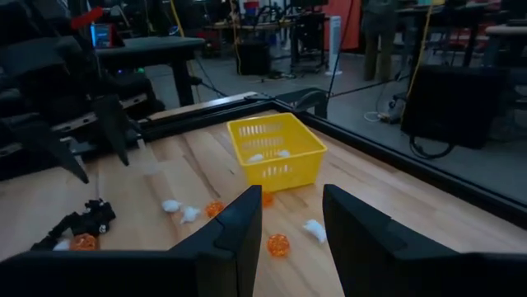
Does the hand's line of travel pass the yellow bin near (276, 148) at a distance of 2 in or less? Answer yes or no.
No
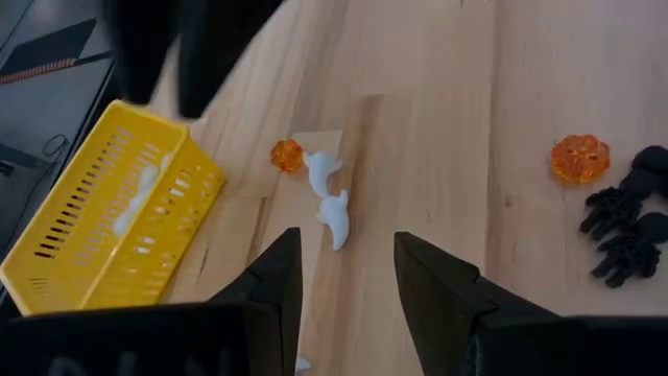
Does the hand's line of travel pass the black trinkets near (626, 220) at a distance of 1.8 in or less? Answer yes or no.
No
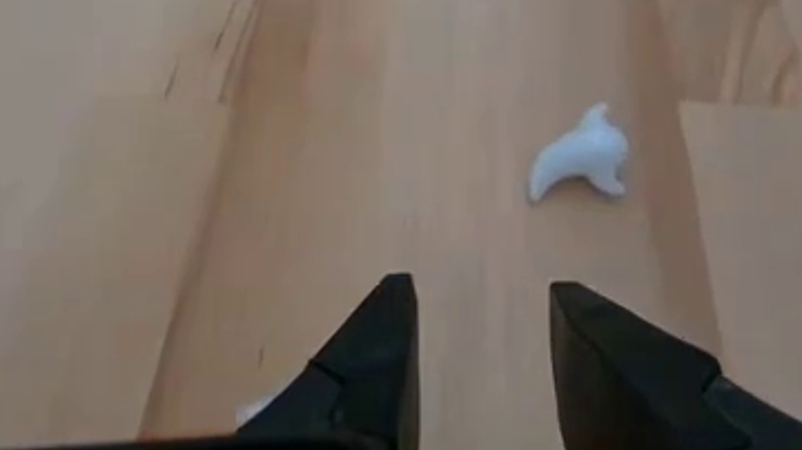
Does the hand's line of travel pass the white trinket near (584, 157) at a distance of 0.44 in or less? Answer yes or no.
No
